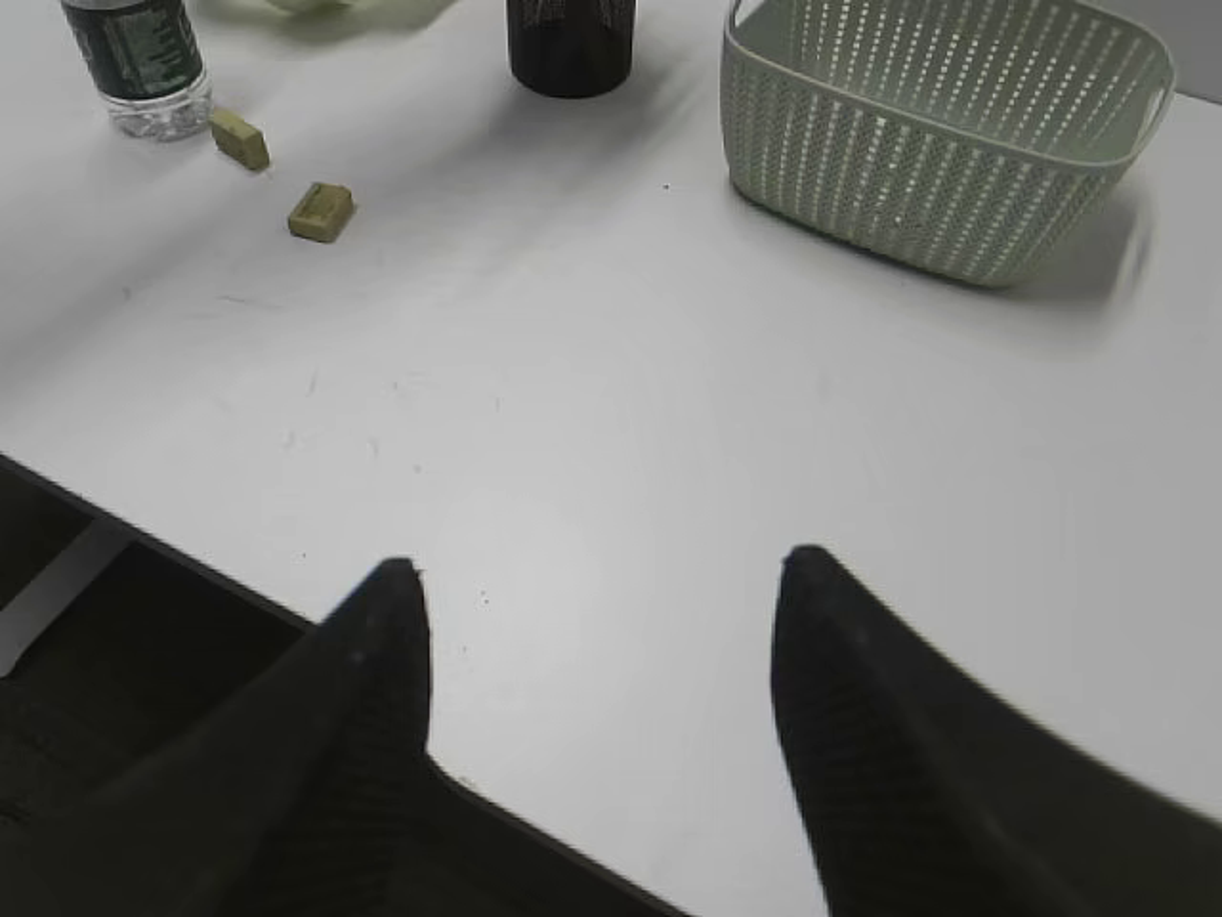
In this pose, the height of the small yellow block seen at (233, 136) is 21 mm.
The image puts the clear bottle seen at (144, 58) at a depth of 493 mm.
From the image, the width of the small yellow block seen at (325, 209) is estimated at 24 mm.
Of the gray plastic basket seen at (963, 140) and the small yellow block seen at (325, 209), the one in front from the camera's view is the gray plastic basket.
